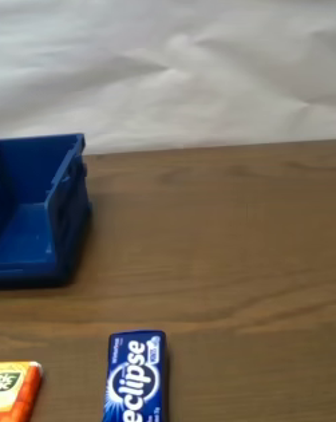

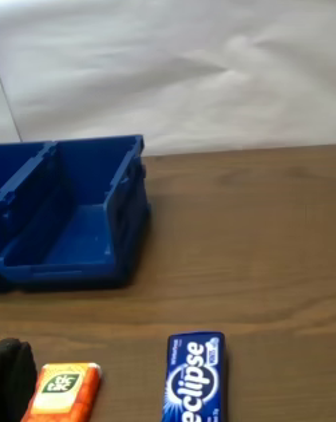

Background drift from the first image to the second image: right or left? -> Right.
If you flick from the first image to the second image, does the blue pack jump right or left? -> Right.
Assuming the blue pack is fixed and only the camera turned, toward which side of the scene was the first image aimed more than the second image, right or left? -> Right.
